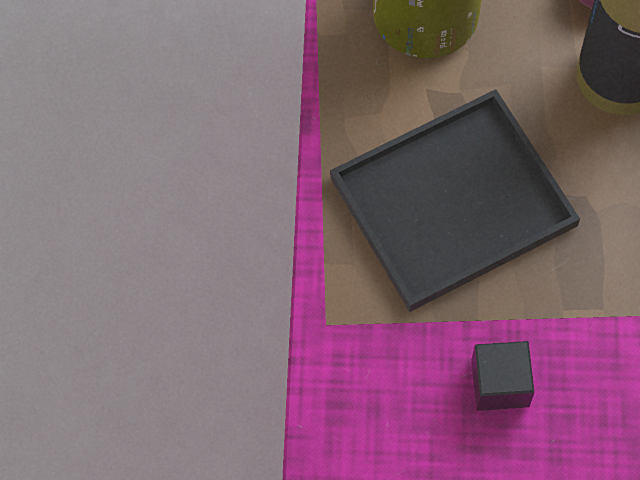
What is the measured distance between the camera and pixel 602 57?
0.97 m

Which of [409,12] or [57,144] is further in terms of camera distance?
[57,144]

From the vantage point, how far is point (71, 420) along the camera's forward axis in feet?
5.51

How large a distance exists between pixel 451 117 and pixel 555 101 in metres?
0.07

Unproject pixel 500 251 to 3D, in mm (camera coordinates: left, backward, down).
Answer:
(-106, -983, 7)

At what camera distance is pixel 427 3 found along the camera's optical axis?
0.97 m

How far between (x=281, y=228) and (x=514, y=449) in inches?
32.98

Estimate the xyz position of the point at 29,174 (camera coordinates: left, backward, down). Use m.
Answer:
(0.308, -1.783, -0.070)

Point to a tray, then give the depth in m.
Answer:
(453, 199), 0.997 m

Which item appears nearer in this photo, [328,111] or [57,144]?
[328,111]

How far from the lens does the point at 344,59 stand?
103.7 cm

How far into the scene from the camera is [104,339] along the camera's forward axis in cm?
171.1

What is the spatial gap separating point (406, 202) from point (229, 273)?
0.76 meters

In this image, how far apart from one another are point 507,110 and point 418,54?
6.6 cm

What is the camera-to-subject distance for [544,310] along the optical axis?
97.2 centimetres

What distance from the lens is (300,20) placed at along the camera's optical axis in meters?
1.85

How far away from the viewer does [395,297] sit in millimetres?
977

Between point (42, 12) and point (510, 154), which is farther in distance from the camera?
point (42, 12)
